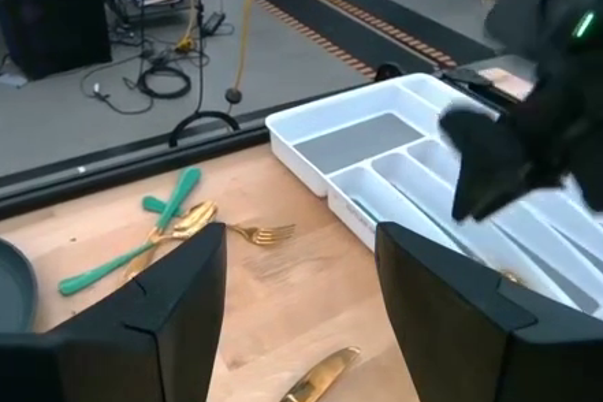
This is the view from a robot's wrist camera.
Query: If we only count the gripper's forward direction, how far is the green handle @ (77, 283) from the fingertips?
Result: Roughly 25.0cm
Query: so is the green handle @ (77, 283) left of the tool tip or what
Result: Yep
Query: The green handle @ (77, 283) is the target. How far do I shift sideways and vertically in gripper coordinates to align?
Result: Left by 17.8cm; down by 18.5cm
